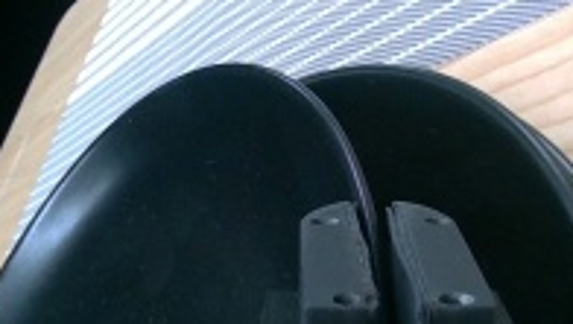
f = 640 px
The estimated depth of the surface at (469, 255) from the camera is 0.09m.
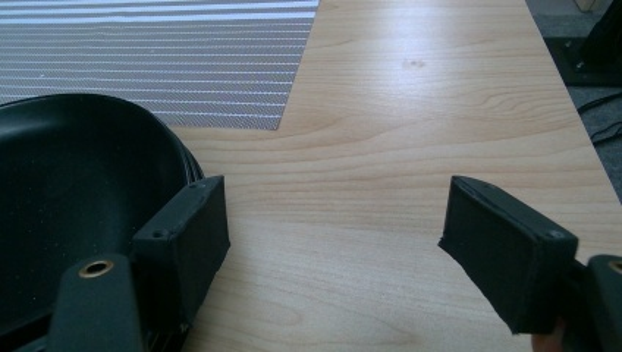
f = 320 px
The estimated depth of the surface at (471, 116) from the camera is 0.21m.
